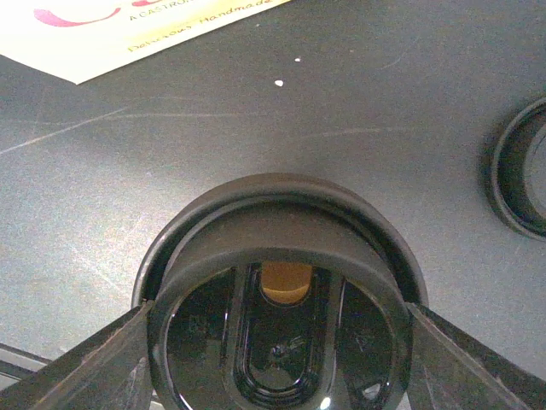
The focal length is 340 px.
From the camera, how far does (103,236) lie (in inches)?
8.54

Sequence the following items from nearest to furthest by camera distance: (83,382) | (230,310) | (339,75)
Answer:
(83,382) → (230,310) → (339,75)

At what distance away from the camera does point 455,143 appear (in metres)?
0.200

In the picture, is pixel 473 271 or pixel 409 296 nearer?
pixel 409 296

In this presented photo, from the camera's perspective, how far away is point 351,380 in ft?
0.287

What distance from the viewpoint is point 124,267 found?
0.219 m

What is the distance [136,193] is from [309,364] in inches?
6.46

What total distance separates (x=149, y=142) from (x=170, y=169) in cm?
2.1

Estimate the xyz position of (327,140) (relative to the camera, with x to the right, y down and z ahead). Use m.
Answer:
(0.035, -0.040, 0.204)

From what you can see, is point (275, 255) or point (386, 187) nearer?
point (275, 255)

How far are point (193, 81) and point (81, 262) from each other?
0.139m

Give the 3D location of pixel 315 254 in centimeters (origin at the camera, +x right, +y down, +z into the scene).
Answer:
(1.0, 1.1, 7.4)

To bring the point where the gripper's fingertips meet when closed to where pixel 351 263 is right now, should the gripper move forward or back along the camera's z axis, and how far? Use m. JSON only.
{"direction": "back", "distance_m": 0.021}

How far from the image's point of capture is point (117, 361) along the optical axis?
7.6 cm

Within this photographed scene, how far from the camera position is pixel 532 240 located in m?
0.205

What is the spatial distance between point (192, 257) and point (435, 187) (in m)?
0.174

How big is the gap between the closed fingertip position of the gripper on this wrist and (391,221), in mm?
136

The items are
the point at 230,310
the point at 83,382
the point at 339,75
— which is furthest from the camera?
the point at 339,75

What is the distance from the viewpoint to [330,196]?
87mm

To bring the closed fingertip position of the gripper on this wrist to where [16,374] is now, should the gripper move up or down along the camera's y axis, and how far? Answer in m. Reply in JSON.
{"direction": "down", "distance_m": 0.083}

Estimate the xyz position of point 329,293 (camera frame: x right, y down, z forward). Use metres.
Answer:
(0.015, 0.022, 0.084)

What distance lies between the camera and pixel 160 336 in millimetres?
83

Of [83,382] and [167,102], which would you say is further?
[167,102]

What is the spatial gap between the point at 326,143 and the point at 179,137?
0.091 meters

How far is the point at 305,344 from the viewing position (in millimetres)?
90

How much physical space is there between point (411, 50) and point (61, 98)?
217 mm

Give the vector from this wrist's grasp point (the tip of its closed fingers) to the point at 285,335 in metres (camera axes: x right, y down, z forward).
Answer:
(0.001, 0.001, -0.006)
